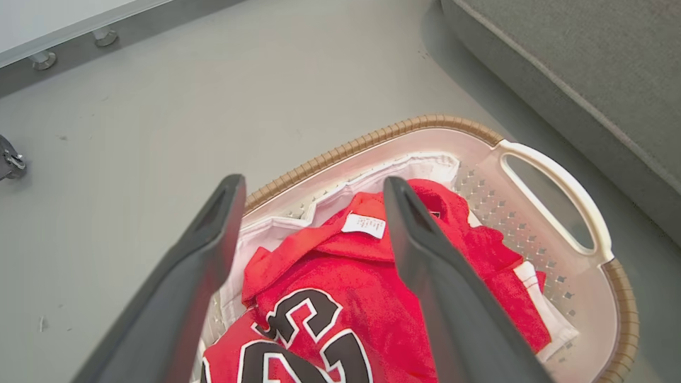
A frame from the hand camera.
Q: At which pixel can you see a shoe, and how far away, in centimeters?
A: not in view
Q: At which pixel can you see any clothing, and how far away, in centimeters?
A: (339,321), 22.3 cm
